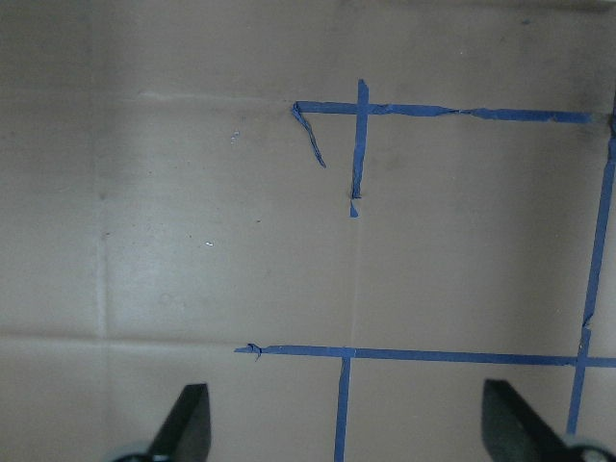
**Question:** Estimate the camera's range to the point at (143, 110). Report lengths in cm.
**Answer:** Close to 41.6 cm.

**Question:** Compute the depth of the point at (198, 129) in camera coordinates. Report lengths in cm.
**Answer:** 41.9 cm, roughly.

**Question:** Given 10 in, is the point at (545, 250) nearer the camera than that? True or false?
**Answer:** false

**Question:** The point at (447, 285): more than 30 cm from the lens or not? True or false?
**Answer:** true

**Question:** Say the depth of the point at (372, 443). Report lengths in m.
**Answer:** 0.470 m or so.

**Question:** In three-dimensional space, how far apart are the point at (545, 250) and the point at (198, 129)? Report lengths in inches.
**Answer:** Straight line: 13.9 in.

